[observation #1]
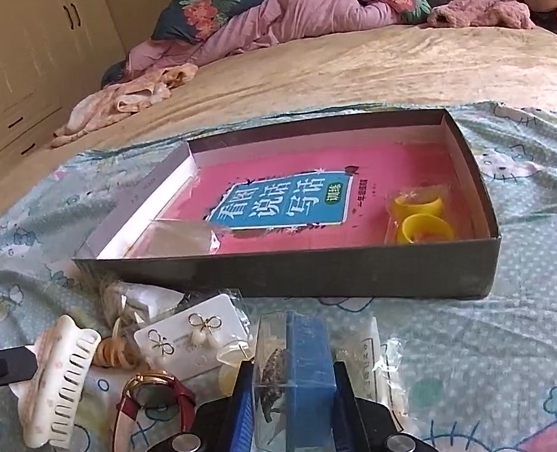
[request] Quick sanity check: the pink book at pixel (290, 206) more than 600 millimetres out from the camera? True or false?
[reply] False.
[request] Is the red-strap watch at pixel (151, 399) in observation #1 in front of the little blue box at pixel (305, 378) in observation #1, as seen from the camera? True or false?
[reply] False.
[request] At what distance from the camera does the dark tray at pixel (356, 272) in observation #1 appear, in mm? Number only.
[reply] 197
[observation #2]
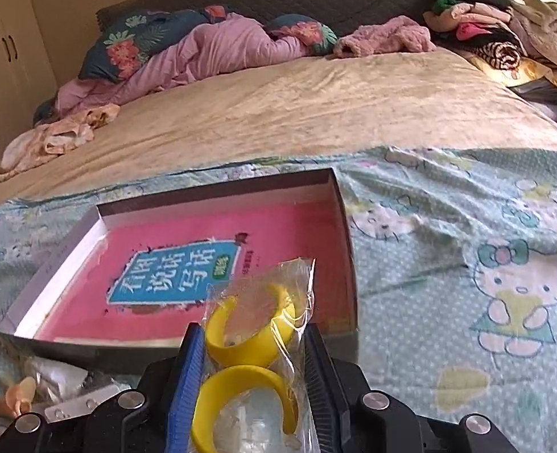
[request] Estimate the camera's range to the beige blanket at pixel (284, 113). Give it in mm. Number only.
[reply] 695
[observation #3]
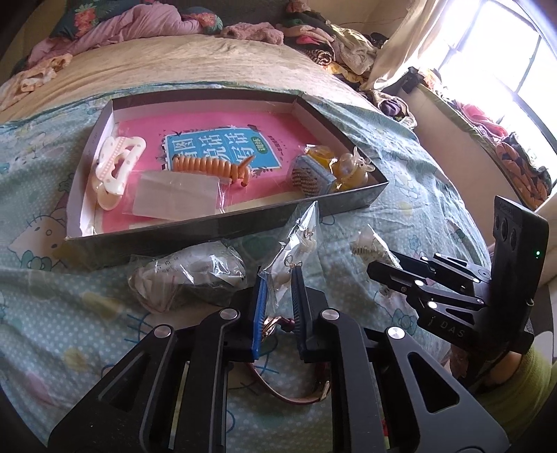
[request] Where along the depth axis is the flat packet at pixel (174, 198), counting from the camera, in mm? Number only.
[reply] 149
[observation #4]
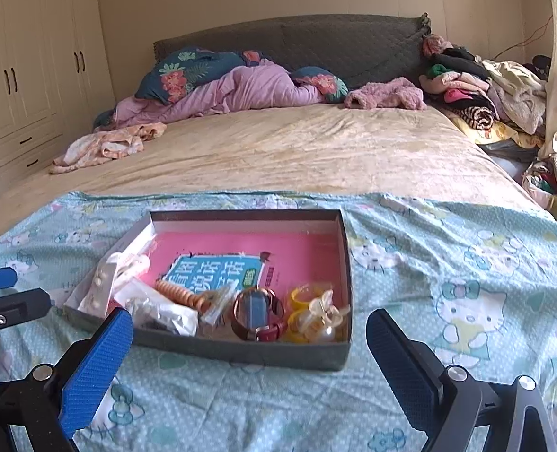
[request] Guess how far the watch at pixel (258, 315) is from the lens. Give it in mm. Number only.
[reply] 245
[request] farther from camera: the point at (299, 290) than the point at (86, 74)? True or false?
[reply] False.
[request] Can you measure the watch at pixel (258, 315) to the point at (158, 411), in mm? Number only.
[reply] 126
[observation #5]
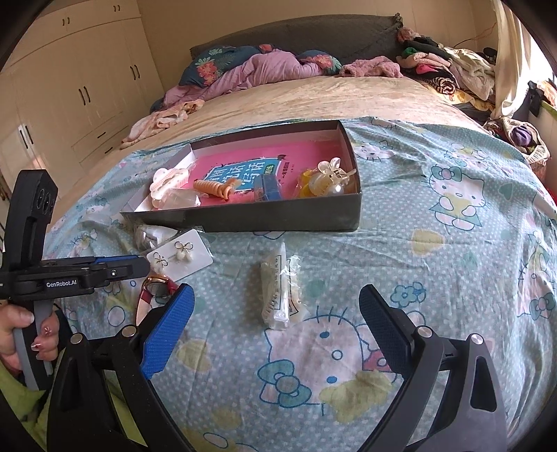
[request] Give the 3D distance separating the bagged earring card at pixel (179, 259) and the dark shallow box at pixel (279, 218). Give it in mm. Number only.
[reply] 104
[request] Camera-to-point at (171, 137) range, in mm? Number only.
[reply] 632
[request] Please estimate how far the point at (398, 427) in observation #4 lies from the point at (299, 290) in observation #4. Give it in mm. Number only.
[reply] 170
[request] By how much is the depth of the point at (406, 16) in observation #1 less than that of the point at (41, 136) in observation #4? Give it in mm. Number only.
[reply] 440
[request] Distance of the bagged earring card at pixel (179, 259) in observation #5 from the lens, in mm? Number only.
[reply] 191
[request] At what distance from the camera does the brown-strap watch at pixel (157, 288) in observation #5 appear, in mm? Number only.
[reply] 184
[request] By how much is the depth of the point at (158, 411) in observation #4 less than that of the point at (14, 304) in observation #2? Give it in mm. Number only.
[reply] 57
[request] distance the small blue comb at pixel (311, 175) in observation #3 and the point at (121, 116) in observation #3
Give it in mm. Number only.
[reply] 260
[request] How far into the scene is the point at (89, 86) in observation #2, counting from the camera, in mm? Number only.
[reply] 1272
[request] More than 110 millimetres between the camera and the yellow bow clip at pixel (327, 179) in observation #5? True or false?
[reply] True.
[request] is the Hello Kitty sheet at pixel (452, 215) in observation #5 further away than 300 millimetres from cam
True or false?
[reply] False.
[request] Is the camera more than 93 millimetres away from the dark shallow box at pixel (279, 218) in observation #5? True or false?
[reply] True.
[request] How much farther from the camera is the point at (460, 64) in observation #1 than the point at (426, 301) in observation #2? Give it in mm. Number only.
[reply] 401
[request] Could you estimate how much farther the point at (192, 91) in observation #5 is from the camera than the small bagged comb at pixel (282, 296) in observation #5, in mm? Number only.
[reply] 1058
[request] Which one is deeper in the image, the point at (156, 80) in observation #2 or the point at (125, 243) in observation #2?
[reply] point at (156, 80) in observation #2
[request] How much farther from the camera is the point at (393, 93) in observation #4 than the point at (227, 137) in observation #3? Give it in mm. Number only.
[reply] 1032
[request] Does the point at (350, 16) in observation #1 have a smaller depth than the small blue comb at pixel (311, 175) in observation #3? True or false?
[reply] False.
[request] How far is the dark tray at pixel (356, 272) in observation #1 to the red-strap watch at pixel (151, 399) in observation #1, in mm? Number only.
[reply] 138
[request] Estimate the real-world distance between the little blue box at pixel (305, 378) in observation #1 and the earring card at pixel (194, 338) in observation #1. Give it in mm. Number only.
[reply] 111
